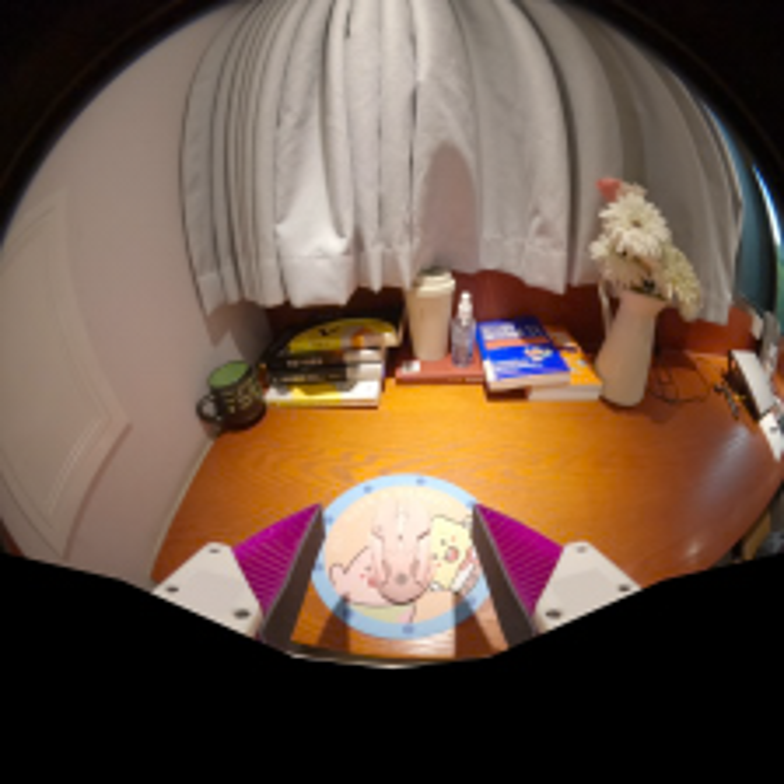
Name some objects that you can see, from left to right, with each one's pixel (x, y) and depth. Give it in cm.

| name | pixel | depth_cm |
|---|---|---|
| dark green mug | [232, 400] | 45.5 |
| book | [278, 358] | 54.9 |
| book | [330, 393] | 52.0 |
| book | [330, 372] | 52.7 |
| book | [337, 334] | 54.9 |
| round cartoon placemat | [397, 558] | 27.1 |
| book | [407, 369] | 55.6 |
| white tumbler | [428, 299] | 48.5 |
| clear spray bottle | [463, 327] | 49.7 |
| book | [516, 351] | 51.9 |
| book | [586, 383] | 45.8 |
| white vase | [621, 362] | 42.2 |
| white flower | [621, 271] | 31.9 |

